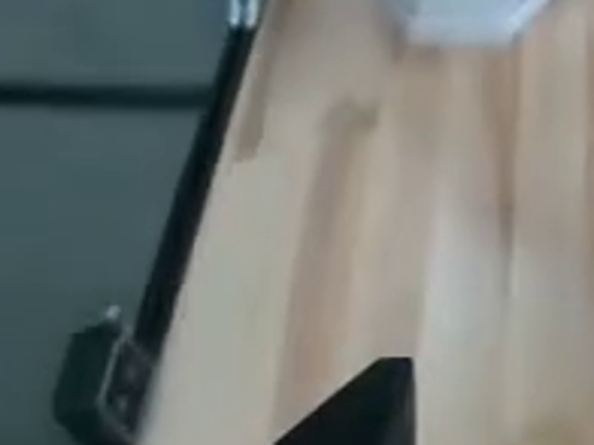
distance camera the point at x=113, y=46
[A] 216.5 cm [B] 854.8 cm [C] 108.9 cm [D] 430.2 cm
A

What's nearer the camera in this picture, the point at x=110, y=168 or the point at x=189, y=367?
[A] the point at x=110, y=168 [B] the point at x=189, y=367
B

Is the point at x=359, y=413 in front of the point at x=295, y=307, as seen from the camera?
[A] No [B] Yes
B

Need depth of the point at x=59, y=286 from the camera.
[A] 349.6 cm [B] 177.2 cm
B

